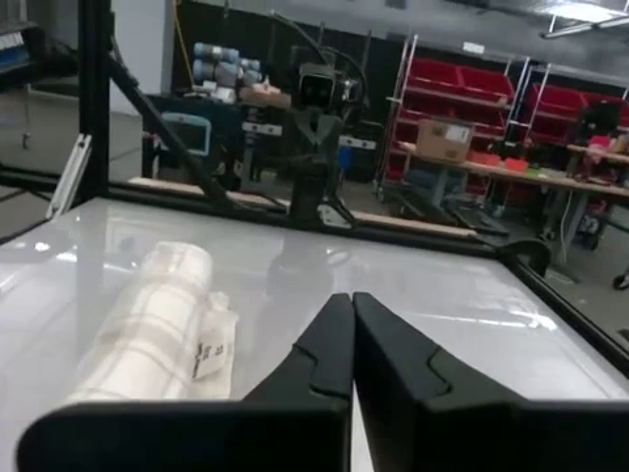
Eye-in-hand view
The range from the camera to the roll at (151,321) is 29.2 centimetres.
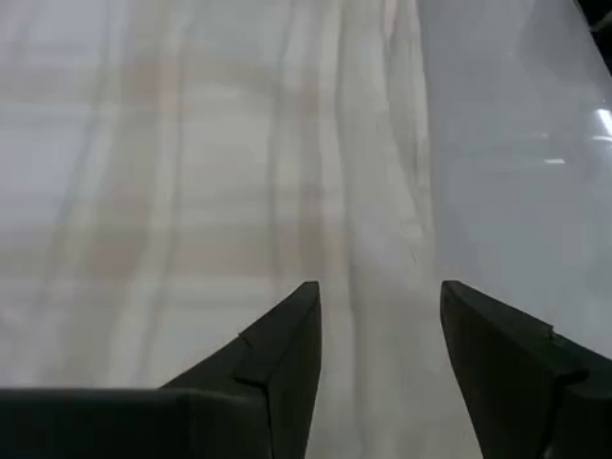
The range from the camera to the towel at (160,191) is 18.0 centimetres.
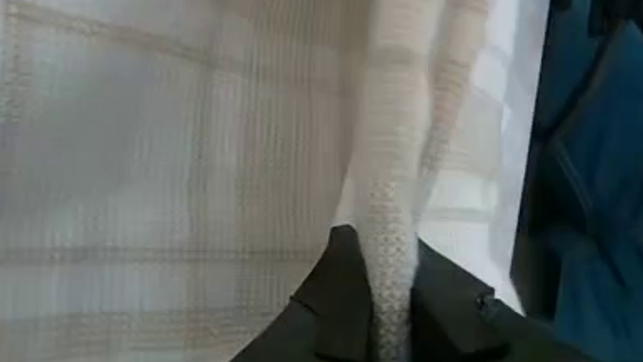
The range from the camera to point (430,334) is 6.6 centimetres.
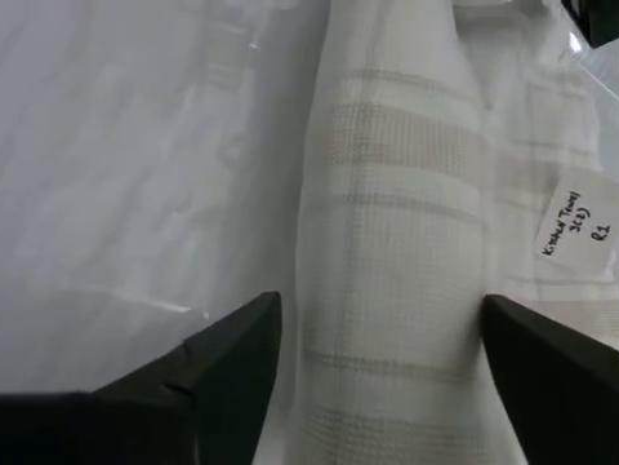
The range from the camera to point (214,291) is 13.9 centimetres.
